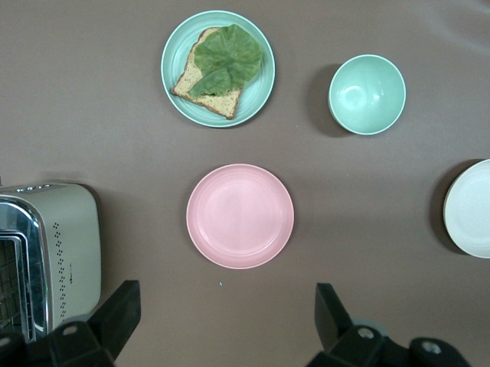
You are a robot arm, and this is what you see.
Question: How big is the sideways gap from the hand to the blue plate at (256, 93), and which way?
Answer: 2.5 centimetres right

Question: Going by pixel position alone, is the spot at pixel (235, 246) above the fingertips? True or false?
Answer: True

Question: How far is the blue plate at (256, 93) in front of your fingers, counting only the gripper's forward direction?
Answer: 39.5 centimetres

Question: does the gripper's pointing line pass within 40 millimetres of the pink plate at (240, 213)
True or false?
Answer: True

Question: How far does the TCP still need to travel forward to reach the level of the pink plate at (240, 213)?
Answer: 40.6 centimetres

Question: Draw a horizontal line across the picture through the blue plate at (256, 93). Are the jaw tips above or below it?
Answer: Below

